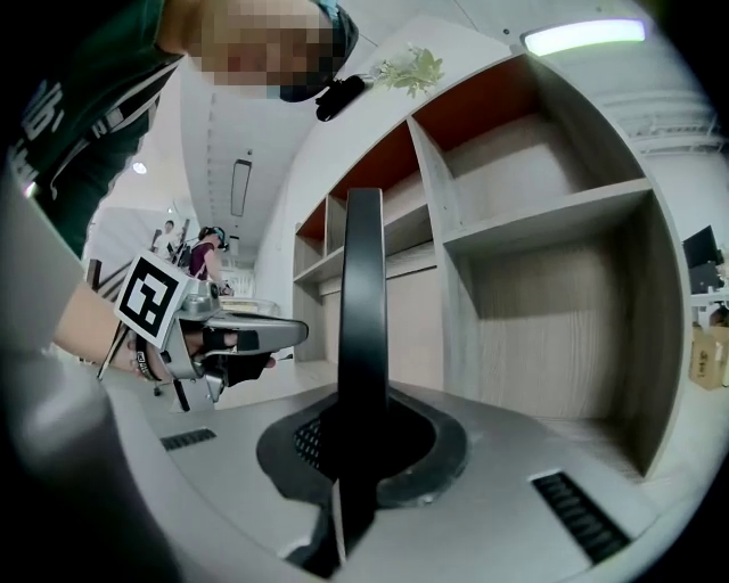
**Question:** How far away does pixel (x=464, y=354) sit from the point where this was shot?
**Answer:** 8.4in

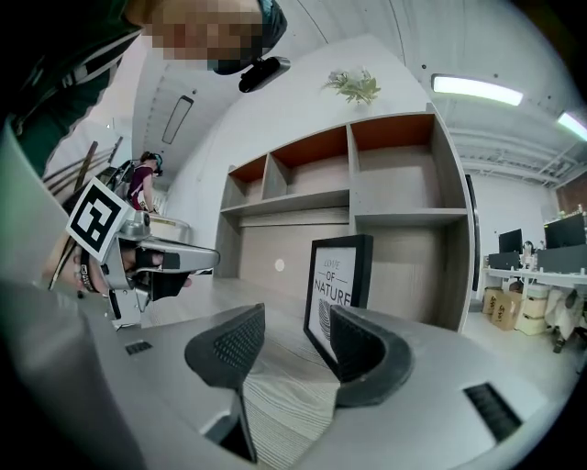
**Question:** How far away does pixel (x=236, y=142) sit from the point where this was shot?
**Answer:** 40.5in

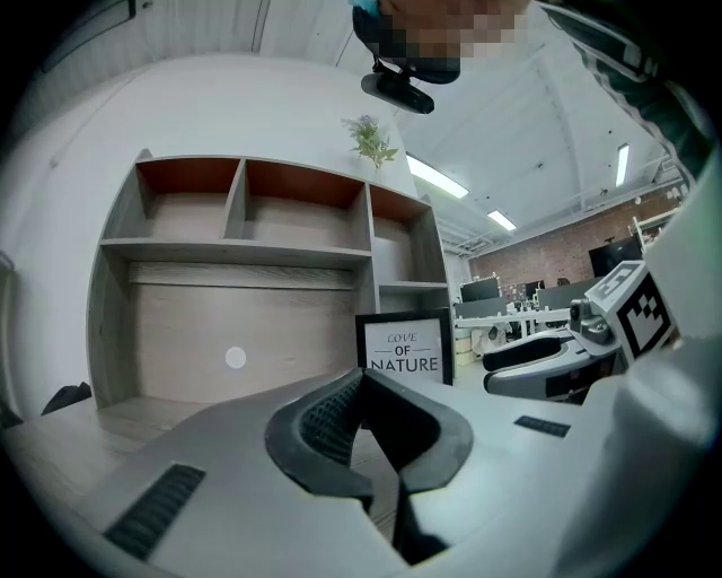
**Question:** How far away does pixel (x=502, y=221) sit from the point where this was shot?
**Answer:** 119.0in

